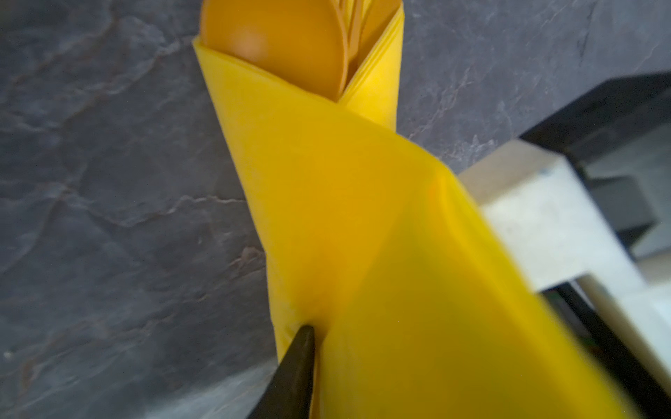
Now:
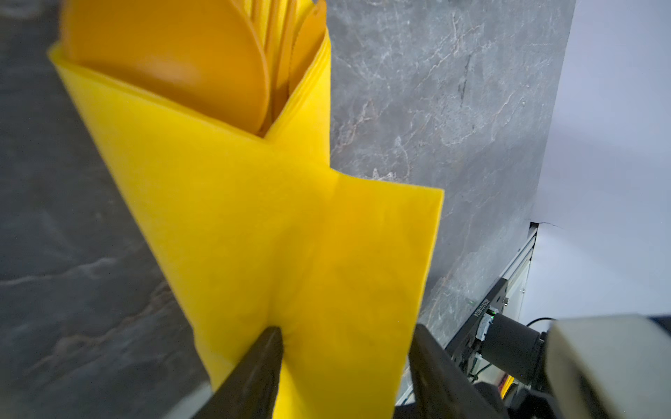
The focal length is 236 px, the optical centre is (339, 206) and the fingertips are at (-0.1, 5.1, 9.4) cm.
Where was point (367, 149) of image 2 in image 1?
[467, 114]
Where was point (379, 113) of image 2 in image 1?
[481, 77]
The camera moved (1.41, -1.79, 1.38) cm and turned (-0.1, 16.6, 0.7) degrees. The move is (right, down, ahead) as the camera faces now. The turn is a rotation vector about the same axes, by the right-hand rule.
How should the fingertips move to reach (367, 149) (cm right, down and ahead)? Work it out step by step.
Match in image 1: (467, 114)
Lens distortion: small, but non-square pixels can throw off triangulation
Depth ≈ 12.3 cm
Right of the camera ≈ 1.4 cm
Down from the camera ≈ -2.8 cm
From the fingertips = (right, down, depth) − fingertips = (1.4, -2.8, 12.3) − (-0.1, 5.1, 9.4) = (1.5, -7.9, 2.9) cm
Between the fingers? no
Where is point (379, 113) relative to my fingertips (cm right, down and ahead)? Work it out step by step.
Match in image 1: (481, 77)
Lens distortion: small
Corrected for the turn = (481, 77) rotated by (0.1, -16.6, -0.7) degrees = (398, 90)
Shift in y = 90 − 113 = -23 px
Pixels from centre = 90 − 206 = -116 px
Depth = (focal length × move down − pixels from centre × move ahead) ÷ shift = (236 × (-1.79) − (-116) × 1.38) ÷ (-23) = (-422.44 − (-160.08)) ÷ (-23) = -262.36 ÷ (-23) = 11.4 cm
Right of the camera ≈ 1.9 cm
Down from the camera ≈ -4.2 cm
From the fingertips = (right, down, depth) − fingertips = (1.9, -4.2, 11.4) − (-0.1, 5.1, 9.4) = (2.0, -9.3, 2.0) cm
Between the fingers? no
